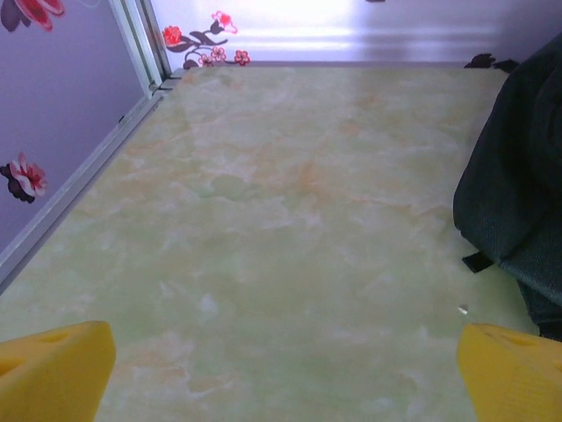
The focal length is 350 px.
the point at (477,149) depth from viewpoint = 18.8 centimeters
range delta the point at (271,209) minus the point at (543,308) = 8.2 centimeters
the point at (133,273) distance from lens = 21.5 centimeters
farther of the point at (320,192) and the point at (481,189) = the point at (320,192)
range to the point at (11,110) = 29.0 centimeters
3D distance between the point at (320,192) and the point at (11,110) = 27.0 centimeters
distance between the point at (271,209) and the point at (543,308) = 16.1 centimeters
